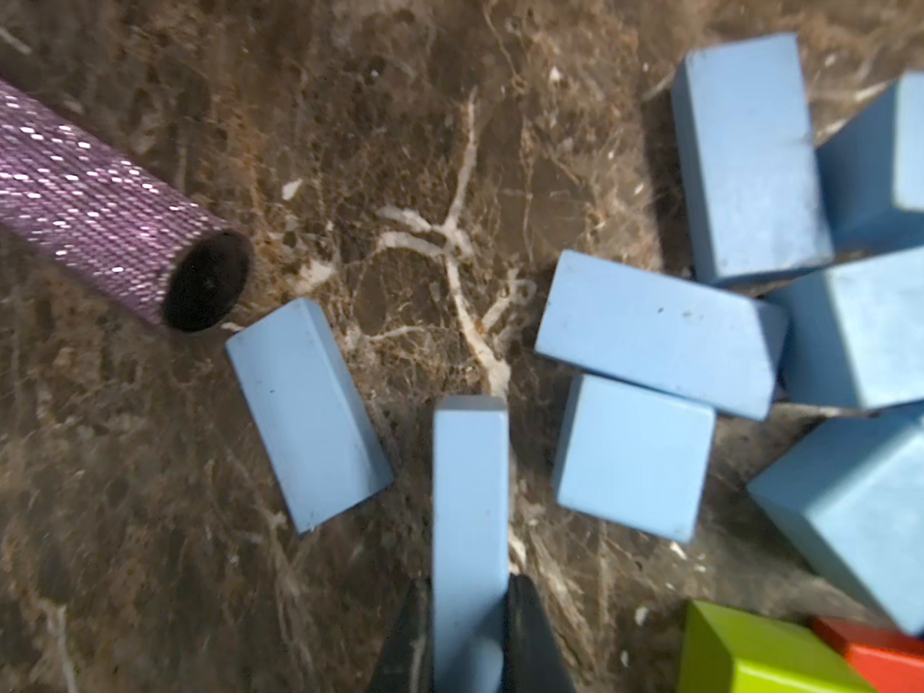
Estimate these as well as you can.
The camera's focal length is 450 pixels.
**Question:** To tow the narrow light blue block at (325,452) over to the blue brick at (745,137), which way should the robot drag it, right or left?
**Answer:** Right

**Question:** Is the narrow light blue block at (325,452) the wrong answer to 'which is more to the right in this image, the narrow light blue block at (325,452) or the small matte sky-blue cube at (883,513)?'
**Answer:** Yes

**Question:** For a loop over y counting up from 0 in top-left-origin pixel coordinates, which is reached first, the narrow light blue block at (325,452) or the blue brick at (745,137)?
**Answer:** The blue brick

